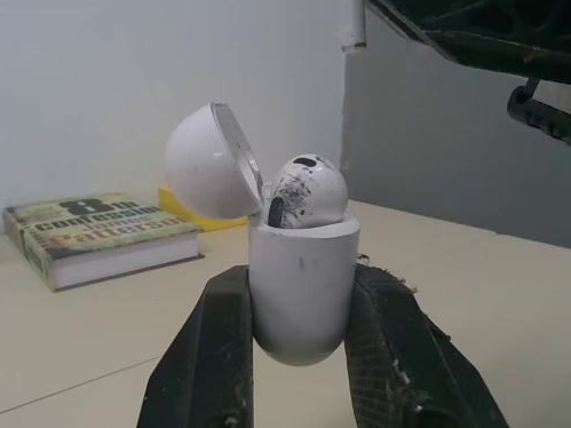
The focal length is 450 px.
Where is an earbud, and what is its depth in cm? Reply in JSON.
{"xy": [309, 197], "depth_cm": 7.8}
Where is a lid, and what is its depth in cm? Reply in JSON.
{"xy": [212, 173], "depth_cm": 7.3}
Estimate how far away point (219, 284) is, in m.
0.083
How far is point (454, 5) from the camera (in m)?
0.070
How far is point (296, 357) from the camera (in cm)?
8.3
